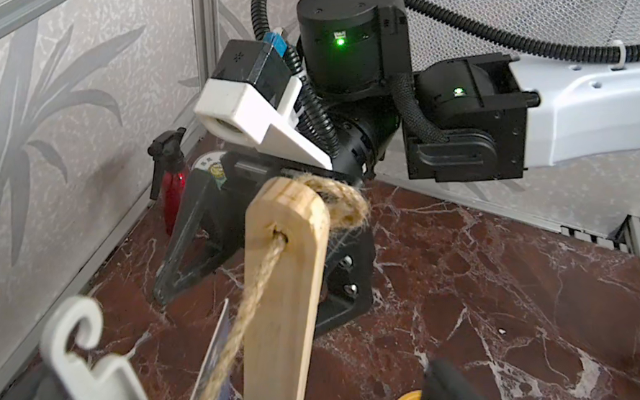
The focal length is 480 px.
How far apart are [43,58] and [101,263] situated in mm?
313

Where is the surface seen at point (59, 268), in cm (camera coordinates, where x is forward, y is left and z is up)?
(66.0, 37.0, -9.1)

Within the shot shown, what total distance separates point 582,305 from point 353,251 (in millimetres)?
577

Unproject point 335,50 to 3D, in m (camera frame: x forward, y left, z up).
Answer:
(0.298, -0.009, 0.088)

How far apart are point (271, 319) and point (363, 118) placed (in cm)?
17.2

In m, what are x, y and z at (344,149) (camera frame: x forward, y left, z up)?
(0.321, -0.014, 0.032)

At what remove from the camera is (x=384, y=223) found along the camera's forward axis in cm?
80.4

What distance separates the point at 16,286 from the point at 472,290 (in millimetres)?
605

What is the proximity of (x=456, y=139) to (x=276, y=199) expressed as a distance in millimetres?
197

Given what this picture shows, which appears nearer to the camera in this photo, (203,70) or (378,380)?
(378,380)

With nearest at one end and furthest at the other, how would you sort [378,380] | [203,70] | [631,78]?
[631,78], [378,380], [203,70]

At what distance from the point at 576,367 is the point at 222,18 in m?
0.700

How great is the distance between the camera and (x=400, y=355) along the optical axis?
65.9 cm

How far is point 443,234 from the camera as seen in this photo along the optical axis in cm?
80.2

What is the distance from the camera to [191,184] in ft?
1.021

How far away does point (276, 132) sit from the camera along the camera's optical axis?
253 mm

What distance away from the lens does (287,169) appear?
0.301 metres

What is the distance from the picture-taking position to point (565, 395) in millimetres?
652

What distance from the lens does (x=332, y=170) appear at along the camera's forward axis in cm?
30.9

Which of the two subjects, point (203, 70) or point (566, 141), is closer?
point (566, 141)

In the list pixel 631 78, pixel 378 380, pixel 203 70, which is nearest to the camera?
pixel 631 78

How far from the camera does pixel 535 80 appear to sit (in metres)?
0.334
